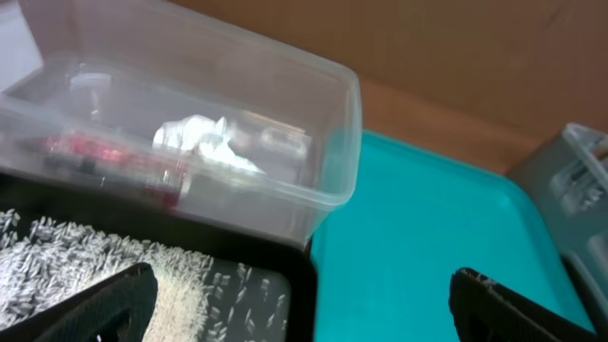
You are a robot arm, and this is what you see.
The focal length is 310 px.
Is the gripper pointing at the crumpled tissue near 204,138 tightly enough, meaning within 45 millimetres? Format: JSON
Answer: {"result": false}
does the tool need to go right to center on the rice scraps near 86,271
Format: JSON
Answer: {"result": false}
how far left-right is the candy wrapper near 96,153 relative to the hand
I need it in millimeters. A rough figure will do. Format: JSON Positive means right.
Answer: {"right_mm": -149}
